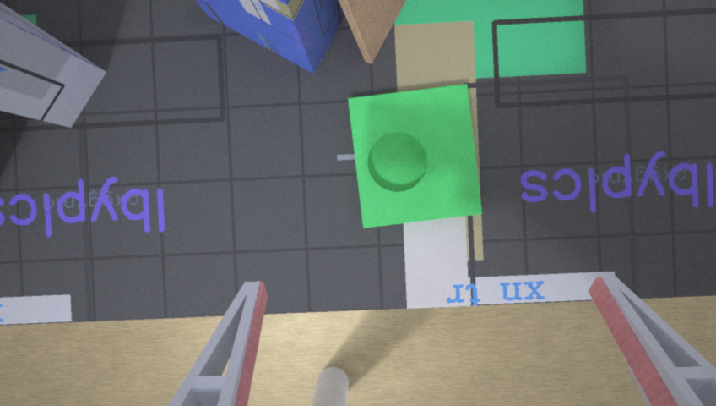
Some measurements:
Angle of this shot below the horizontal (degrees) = 89
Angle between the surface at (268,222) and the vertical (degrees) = 90
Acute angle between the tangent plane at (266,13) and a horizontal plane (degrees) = 90
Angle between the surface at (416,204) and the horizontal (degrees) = 0
